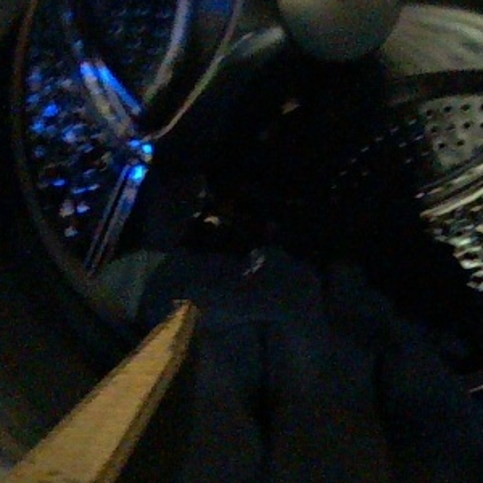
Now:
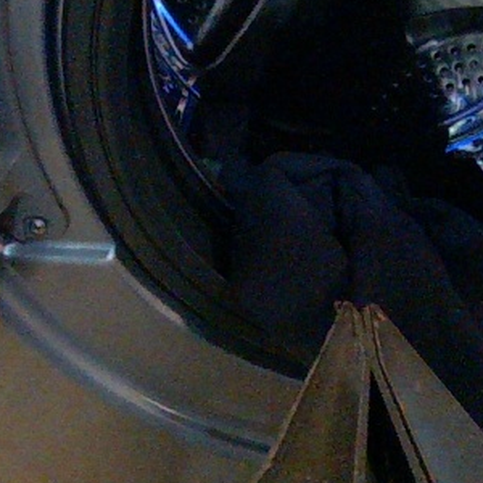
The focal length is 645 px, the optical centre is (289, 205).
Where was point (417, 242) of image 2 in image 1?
[354, 415]
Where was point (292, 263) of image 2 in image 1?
[196, 453]
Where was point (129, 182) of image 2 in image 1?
out of view
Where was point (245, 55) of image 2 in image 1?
[199, 122]
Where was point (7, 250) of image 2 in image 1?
out of view
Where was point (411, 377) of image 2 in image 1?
on the gripper
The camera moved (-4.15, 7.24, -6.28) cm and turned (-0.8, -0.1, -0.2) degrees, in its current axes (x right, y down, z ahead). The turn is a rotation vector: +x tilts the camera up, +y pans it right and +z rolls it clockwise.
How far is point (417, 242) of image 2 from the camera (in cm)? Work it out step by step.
In image 1: (354, 415)
Lens distortion: small
With the camera's turn undone = (354, 415) rotated by (0.8, 0.1, 0.2) degrees = (354, 405)
Disparity in y = 405 - 242 = 163 px
Pixels from centre = 405 - 205 = 200 px
Depth = (focal length * move down - pixels from centre * move ahead) / disparity = (645 * 7.24 - 200 * (-6.28)) / 163 = (4669.8 - (-1256)) / 163 = 5925.8 / 163 = 36.4 cm
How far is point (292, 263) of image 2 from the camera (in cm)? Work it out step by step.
In image 1: (196, 453)
Lens distortion: small
With the camera's turn undone = (196, 453) rotated by (0.8, 0.1, 0.2) degrees = (197, 442)
Disparity in y = 442 - 263 = 179 px
Pixels from centre = 442 - 205 = 237 px
Depth = (focal length * move down - pixels from centre * move ahead) / disparity = (645 * 7.24 - 237 * (-6.28)) / 179 = (4669.8 - (-1488.36)) / 179 = 6158.16 / 179 = 34.4 cm
